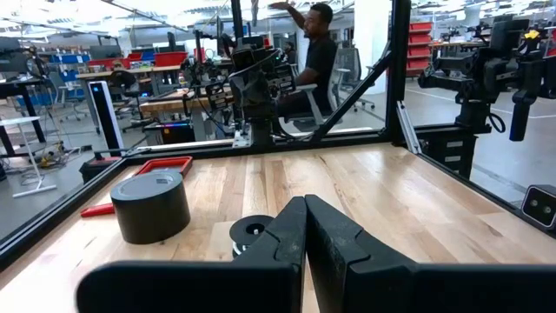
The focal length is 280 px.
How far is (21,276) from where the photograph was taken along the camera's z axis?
1.214 ft

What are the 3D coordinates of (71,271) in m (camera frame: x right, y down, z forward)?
(-0.279, 0.151, 0.372)

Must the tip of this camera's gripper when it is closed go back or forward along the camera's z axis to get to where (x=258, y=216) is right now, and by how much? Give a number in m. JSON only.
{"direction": "forward", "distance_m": 0.296}

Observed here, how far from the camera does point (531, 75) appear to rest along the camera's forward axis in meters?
0.619

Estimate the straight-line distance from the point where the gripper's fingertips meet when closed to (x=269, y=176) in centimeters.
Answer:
51.6

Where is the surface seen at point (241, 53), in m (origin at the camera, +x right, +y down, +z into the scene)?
(-0.080, -0.223, 0.593)

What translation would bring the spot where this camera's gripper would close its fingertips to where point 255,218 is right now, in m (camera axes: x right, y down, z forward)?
(-0.044, 0.066, 0.289)

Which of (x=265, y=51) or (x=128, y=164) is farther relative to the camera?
(x=128, y=164)

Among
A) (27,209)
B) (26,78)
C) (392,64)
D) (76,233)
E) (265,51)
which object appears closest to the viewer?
(76,233)

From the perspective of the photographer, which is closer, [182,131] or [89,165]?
[89,165]

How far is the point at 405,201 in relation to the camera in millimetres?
481

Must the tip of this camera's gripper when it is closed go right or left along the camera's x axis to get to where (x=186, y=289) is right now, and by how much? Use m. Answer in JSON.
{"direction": "left", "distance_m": 0.022}

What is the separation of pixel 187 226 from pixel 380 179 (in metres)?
0.379

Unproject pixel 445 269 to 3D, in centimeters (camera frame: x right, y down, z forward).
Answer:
(2.1, 1.4, 3.5)

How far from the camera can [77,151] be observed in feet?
12.752

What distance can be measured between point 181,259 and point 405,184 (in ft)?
1.370

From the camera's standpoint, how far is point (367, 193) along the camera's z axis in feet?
1.697

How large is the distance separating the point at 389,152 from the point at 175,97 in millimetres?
2048

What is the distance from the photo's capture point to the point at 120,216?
1.350ft

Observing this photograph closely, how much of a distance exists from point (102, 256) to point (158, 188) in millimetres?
122

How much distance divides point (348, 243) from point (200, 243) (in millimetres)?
387

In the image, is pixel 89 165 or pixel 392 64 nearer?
pixel 392 64

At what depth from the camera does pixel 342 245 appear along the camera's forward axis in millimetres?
66

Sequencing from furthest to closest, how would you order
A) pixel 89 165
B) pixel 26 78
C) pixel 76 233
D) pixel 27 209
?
pixel 26 78, pixel 27 209, pixel 89 165, pixel 76 233

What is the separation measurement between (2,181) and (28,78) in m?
1.411

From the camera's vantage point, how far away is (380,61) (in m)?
0.732

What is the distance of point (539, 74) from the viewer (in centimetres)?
60.9
